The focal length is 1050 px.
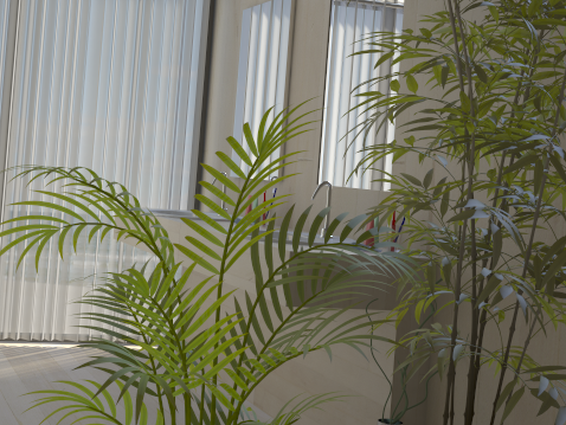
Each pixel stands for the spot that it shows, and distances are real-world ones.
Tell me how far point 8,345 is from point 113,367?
2.29 feet

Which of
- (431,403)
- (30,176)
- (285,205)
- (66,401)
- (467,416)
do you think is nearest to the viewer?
(467,416)

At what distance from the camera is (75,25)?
548 cm

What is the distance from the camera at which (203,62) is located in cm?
577

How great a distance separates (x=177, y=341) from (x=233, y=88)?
3.69 m

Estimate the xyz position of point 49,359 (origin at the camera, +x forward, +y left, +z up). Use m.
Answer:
(5.22, 1.17, -0.73)

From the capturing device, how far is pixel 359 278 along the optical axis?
345 centimetres

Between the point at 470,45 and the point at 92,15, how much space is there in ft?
11.7

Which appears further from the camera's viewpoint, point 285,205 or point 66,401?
point 285,205

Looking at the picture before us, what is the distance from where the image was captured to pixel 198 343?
197cm

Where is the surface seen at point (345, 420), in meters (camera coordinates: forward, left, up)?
(3.82, -0.22, -0.74)

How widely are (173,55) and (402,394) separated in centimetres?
303

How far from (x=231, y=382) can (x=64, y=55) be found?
1.95 meters

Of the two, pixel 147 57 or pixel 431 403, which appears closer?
pixel 431 403

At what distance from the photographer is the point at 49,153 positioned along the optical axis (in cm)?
553

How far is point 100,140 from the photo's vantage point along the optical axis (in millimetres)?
5595

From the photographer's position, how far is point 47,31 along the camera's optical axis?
17.9ft

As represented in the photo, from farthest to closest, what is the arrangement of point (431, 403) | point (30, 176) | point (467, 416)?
1. point (30, 176)
2. point (431, 403)
3. point (467, 416)

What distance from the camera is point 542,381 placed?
2189 millimetres

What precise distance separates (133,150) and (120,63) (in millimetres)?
488

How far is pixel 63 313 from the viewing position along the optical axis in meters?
5.57

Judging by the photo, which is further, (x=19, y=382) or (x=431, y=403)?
(x=19, y=382)

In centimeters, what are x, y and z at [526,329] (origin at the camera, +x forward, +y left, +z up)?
(309, -69, -33)
